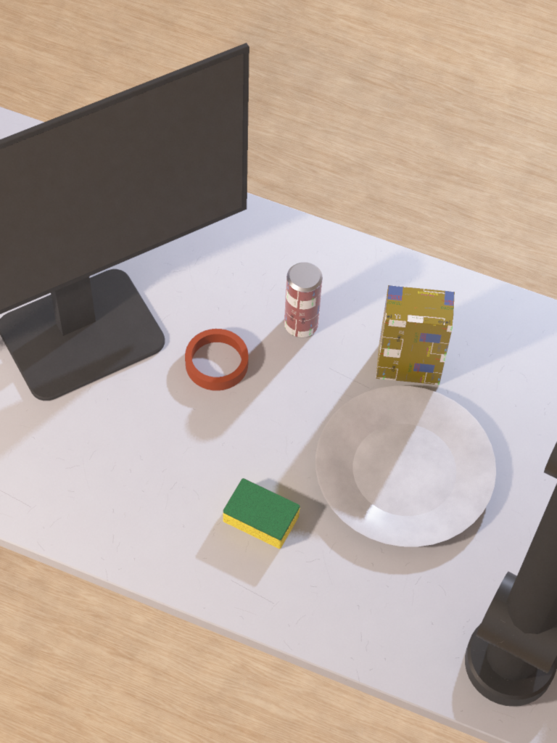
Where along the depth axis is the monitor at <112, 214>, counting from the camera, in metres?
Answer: 2.13 metres
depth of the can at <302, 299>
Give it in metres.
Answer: 2.26 metres
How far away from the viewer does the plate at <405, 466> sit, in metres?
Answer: 2.24 metres
